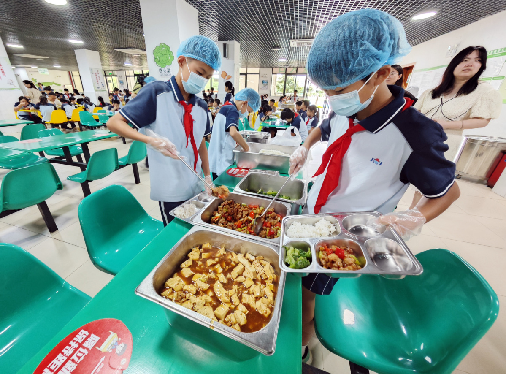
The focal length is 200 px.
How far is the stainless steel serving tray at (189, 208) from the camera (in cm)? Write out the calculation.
Endpoints: (177, 218), (204, 191)
Actual size ≈ 32.5 cm
Size in the image = √((204 - 177)² + (218 - 191)²) = 38 px
Depth = focal length × actual size / size in the image = 200 × 32.5 / 38 = 171.1 cm
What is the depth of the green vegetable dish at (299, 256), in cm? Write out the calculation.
Endpoints: (285, 257), (311, 257)
Actual size ≈ 13.2 cm
Size in the image = 311 - 285 = 26 px
Depth = focal length × actual size / size in the image = 200 × 13.2 / 26 = 101.5 cm
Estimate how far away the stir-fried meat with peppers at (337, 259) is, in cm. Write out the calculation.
Endpoints: (318, 258), (359, 261)
Actual size ≈ 20.2 cm
Size in the image = √((359 - 318)² + (261 - 258)²) = 41 px
Depth = focal length × actual size / size in the image = 200 × 20.2 / 41 = 98.5 cm
